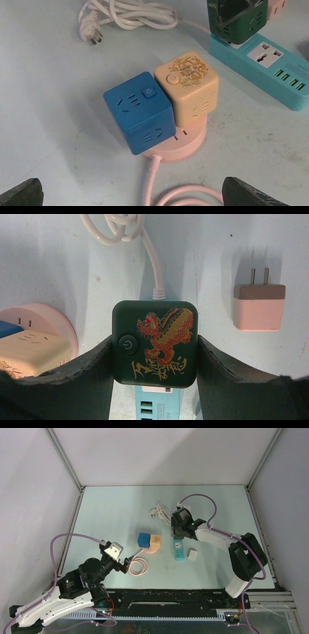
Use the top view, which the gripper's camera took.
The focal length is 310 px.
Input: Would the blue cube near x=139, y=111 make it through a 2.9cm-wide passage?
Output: no
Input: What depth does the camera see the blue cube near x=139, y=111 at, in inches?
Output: 12.6in
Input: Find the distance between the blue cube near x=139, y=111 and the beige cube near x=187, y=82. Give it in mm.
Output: 60mm
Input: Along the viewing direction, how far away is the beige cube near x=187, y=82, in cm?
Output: 32.6cm
